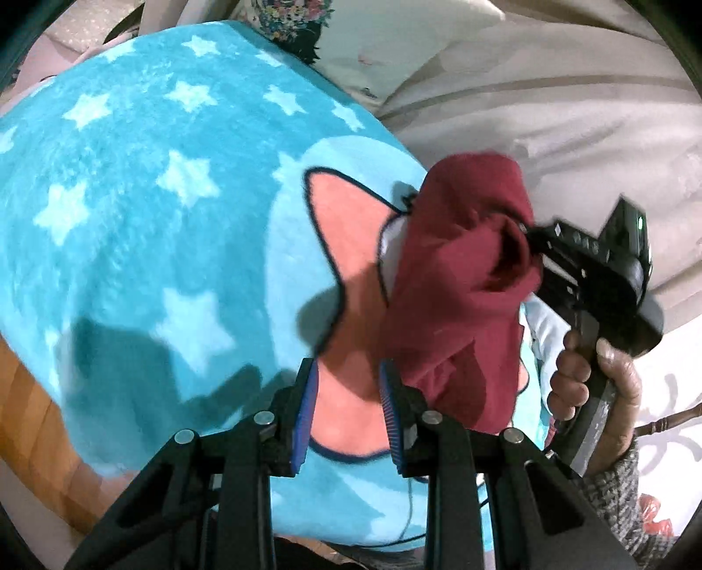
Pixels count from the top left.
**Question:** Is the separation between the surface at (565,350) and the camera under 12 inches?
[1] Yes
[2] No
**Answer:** [1] Yes

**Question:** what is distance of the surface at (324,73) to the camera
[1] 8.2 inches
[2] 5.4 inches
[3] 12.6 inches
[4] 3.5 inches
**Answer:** [3] 12.6 inches

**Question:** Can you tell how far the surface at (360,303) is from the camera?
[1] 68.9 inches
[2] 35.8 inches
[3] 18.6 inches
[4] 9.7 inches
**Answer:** [4] 9.7 inches

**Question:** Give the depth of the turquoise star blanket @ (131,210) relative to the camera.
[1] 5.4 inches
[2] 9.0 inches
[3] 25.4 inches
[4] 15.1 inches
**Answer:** [1] 5.4 inches

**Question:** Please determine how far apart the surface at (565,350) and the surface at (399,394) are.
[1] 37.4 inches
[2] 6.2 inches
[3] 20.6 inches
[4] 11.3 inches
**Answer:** [2] 6.2 inches

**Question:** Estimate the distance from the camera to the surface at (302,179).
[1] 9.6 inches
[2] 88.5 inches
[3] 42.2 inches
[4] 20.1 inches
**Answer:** [1] 9.6 inches

